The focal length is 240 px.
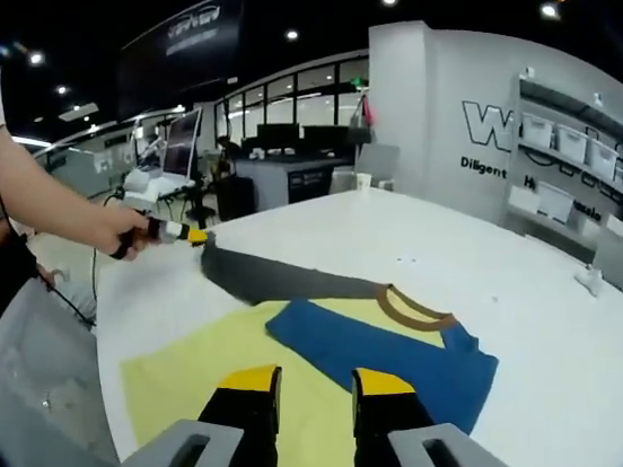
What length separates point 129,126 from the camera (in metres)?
4.369

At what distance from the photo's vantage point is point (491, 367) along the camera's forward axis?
0.689ft

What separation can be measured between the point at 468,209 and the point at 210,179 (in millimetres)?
4353

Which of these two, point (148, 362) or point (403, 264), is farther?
point (403, 264)

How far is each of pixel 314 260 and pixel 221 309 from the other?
0.220m

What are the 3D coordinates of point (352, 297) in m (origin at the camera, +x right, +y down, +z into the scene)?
(0.068, 0.104, 0.378)

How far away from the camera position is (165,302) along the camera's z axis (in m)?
0.354

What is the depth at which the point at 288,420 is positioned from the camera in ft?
0.614

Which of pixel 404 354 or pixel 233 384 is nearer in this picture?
pixel 233 384

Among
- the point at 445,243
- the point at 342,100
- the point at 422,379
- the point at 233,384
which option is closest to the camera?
the point at 233,384

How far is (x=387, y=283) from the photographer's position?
0.409 meters

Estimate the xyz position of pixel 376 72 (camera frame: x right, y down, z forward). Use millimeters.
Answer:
(740, -1902, 2261)

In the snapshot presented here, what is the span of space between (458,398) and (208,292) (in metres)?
0.415

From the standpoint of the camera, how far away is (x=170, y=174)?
2.522 ft

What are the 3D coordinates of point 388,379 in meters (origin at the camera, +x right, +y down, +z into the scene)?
(0.034, 0.062, 0.086)

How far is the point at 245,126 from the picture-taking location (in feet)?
17.763

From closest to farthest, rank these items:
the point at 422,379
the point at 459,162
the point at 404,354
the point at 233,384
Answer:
the point at 233,384 → the point at 422,379 → the point at 404,354 → the point at 459,162

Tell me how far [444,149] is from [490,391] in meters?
2.652

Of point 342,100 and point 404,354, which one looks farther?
point 342,100

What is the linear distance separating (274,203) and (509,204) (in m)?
2.246

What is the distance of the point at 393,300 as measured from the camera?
1.196 feet

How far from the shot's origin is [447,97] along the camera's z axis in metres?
2.000

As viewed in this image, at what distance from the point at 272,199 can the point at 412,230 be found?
201.7 cm
